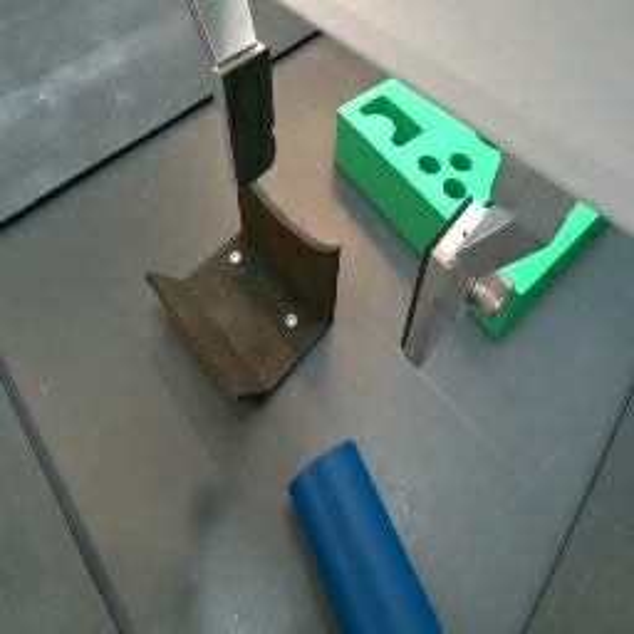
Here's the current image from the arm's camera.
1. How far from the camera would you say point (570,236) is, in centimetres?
Approximately 32.8 cm.
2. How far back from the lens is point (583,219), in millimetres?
Roughly 337 mm.
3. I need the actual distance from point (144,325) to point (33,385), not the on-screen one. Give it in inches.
Best guess: 3.6 in.
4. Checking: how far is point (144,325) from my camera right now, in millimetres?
The camera is 340 mm from point (144,325).
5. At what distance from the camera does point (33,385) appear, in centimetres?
31.3 cm from the camera.
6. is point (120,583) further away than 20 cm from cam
yes
